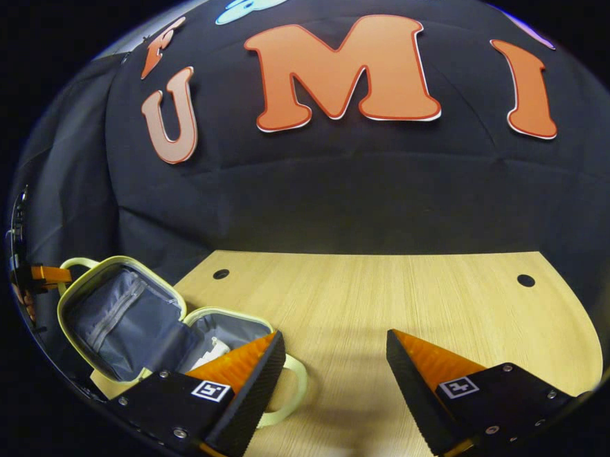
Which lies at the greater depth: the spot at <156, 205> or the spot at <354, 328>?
the spot at <156, 205>
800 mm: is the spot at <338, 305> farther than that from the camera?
no
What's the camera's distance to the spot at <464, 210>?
407 mm
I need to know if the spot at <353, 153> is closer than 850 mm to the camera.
yes
